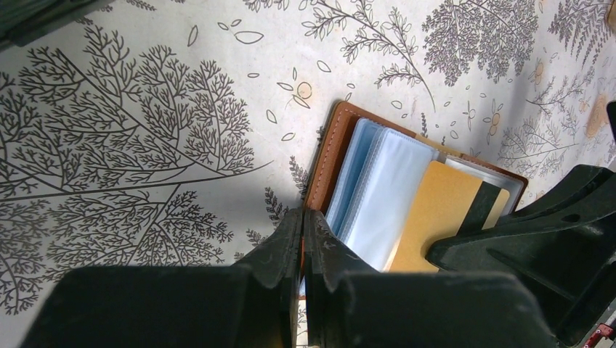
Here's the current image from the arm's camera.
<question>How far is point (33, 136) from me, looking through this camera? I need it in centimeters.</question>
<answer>9.3 centimeters</answer>
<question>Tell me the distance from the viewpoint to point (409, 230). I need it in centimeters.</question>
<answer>18.5 centimeters</answer>
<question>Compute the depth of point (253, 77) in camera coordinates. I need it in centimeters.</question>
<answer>12.4 centimeters</answer>
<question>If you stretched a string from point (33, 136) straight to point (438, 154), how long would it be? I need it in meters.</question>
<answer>0.183 meters</answer>
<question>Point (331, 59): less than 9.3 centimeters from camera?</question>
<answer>Nope</answer>
